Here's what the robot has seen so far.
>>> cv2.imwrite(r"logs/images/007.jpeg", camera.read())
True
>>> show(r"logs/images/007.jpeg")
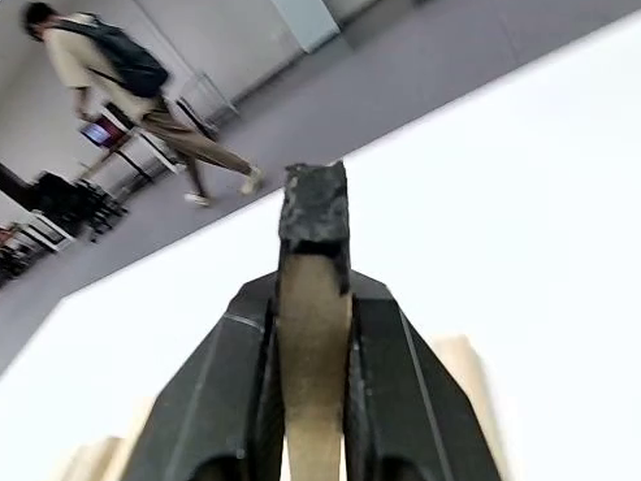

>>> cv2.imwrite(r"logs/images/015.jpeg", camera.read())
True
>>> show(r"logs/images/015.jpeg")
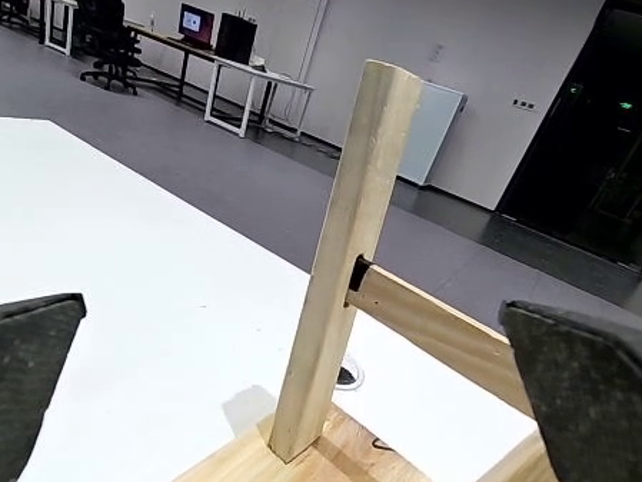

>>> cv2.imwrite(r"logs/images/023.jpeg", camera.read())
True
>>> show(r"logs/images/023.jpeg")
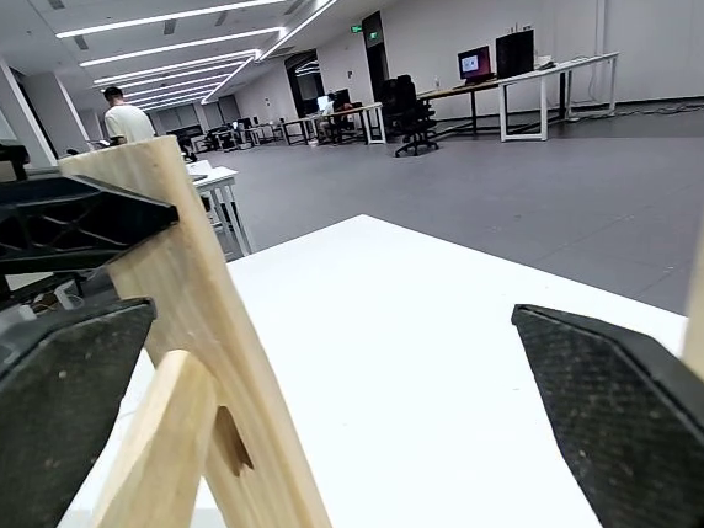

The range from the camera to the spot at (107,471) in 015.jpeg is 21.2 centimetres.
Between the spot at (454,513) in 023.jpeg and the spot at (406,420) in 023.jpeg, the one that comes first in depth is the spot at (454,513) in 023.jpeg.
